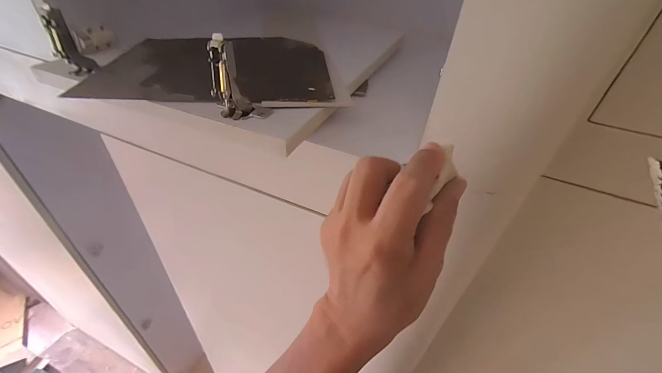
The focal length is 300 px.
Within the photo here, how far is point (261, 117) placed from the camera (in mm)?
307

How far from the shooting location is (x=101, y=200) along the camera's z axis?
3.732ft

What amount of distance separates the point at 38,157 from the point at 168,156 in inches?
29.54

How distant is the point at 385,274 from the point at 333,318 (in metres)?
0.072

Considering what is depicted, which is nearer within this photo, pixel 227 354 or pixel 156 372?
pixel 227 354

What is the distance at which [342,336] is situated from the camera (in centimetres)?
22.6

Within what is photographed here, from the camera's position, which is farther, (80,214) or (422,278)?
(80,214)

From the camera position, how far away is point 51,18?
0.328 m

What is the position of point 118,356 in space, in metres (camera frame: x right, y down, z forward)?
(-1.452, 1.158, 2.054)

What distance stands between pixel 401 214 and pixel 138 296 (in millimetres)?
1587

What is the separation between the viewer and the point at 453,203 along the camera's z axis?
0.214m

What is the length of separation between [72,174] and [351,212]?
1199mm

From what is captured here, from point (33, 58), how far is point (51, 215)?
0.724m

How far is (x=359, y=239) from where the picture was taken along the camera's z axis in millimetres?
193

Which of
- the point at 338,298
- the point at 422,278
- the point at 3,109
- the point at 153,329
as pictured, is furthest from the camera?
the point at 153,329

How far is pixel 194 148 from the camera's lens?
444 millimetres

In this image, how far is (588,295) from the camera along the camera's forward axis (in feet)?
3.487

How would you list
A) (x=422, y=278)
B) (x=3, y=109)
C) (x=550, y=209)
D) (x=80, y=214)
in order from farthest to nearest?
(x=550, y=209)
(x=80, y=214)
(x=3, y=109)
(x=422, y=278)

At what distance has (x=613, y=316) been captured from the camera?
3.291ft

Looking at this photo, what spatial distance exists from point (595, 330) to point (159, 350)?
6.342 ft

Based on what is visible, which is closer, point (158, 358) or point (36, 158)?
point (36, 158)

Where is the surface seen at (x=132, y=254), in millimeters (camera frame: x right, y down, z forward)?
(-866, 294, 1313)

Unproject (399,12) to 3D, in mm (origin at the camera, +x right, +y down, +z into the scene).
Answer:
(145, -366, 636)
